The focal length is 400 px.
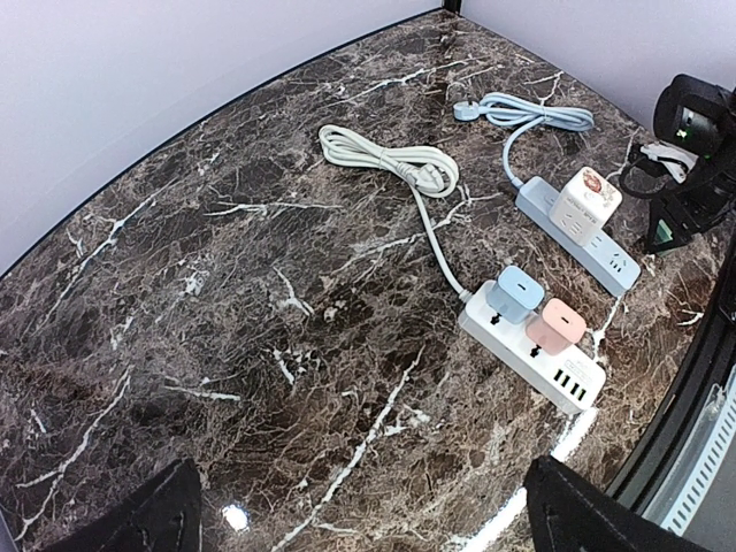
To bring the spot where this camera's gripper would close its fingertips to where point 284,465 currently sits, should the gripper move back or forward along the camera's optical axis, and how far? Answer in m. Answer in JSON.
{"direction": "forward", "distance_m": 0.236}

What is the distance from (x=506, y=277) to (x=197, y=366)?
1.014 ft

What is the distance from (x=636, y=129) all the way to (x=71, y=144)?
0.89m

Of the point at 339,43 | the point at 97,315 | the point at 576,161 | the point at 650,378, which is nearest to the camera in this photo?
the point at 650,378

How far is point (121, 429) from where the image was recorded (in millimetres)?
340

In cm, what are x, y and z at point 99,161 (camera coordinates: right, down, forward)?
(-38.5, -17.2, 48.2)

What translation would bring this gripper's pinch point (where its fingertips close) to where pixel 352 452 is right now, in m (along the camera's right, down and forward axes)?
(-0.008, 0.104, 0.240)

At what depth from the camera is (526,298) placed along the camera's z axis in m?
0.32

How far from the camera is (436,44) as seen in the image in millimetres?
621

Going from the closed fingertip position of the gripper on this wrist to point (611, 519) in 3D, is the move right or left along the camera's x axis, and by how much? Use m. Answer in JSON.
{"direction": "right", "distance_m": 0.047}

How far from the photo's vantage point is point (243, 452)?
1.092ft

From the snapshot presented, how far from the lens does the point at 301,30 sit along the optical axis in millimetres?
572

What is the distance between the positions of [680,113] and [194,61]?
606 millimetres

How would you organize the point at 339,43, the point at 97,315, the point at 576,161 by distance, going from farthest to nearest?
the point at 339,43, the point at 576,161, the point at 97,315

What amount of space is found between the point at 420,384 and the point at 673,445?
30.2cm

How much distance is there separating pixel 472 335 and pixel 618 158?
386 millimetres

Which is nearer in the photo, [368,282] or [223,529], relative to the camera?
[223,529]

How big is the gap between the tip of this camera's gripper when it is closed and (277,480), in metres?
0.27

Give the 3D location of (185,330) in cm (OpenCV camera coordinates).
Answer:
(-18.3, 5.6, 38.9)

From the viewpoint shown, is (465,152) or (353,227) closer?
(353,227)

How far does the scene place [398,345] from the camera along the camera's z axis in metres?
0.38

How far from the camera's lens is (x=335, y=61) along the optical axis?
0.60 m

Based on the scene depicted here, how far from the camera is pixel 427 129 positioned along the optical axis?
512mm

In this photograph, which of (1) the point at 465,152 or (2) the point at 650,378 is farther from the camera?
(1) the point at 465,152

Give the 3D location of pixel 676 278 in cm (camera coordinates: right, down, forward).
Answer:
(41.4, 0.2, 39.7)

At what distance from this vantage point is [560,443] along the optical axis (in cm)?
32.5

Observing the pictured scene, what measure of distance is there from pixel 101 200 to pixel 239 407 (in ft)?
1.21
